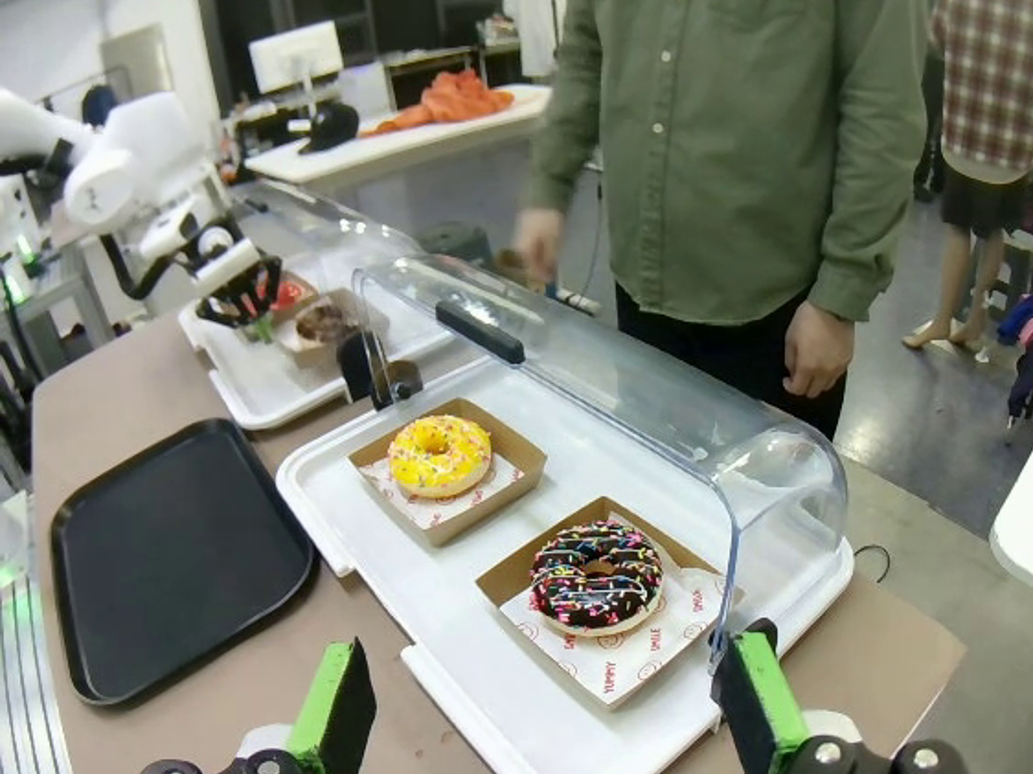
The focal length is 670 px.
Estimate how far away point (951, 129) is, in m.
1.62
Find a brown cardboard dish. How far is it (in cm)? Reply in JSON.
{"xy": [524, 456], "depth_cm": 58.9}
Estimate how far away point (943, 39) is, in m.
1.45
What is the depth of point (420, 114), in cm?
200.1
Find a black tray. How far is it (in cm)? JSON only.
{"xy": [181, 548], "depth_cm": 55.4}
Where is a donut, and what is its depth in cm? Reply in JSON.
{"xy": [607, 598], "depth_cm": 44.2}
